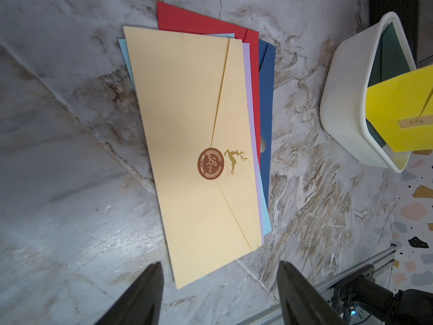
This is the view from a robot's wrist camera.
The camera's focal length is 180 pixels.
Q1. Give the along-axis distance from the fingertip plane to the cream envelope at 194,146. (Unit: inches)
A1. That'd be 4.3 in.

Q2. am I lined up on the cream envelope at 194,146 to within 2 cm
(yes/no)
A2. No

